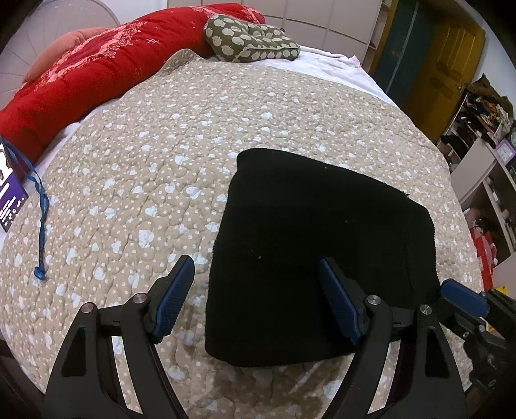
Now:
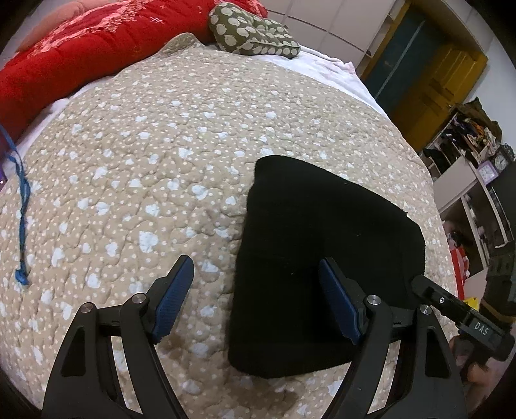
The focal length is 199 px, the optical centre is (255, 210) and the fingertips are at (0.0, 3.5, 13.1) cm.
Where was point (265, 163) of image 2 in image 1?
[245, 156]
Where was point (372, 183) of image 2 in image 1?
[377, 171]
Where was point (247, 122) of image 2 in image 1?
[243, 126]
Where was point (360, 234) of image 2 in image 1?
[350, 220]
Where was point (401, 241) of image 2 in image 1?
[407, 228]
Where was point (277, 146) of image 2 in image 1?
[271, 144]
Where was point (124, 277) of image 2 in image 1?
[124, 270]
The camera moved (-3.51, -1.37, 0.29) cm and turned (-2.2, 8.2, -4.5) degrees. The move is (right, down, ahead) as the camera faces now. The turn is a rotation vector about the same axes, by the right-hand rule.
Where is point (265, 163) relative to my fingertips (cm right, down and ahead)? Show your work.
Same point in image 1: (245, 156)
Lens distortion: small
Without the rotation = (245, 156) rotated by (2.2, -8.2, 4.5) degrees = (221, 145)
Parallax in x = 221 - 265 = -44 px
Pixels from centre = 221 - 255 = -34 px
Depth = (focal length * move right - pixels from centre * move ahead) / parallax = (199 * (-3.51) - (-34) * 0.29) / (-44) = (-698.49 - (-9.86)) / (-44) = -688.63 / (-44) = 15.7 cm
Right of the camera = (x - centre x) * depth / focal length = (265 - 255) * 15.7 / 199 = 0.8 cm
Down from the camera = (y - centre y) * depth / focal length = (163 - 210) * 15.7 / 199 = -3.7 cm
Offset = (right, down, depth) - fingertips = (0.8, -3.7, 15.7) - (0.0, 3.5, 13.1) = (0.8, -7.2, 2.6) cm
Between the fingers? no
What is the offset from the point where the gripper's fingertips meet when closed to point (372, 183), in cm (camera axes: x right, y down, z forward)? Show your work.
Same point in image 1: (377, 171)
Lens distortion: too large to triangulate
Estimated depth ~ 27.5 cm
Right of the camera ~ 18.5 cm
Down from the camera ~ -4.3 cm
Offset = (right, down, depth) - fingertips = (18.5, -4.3, 27.5) - (0.0, 3.5, 13.1) = (18.5, -7.8, 14.4) cm
Between the fingers? no
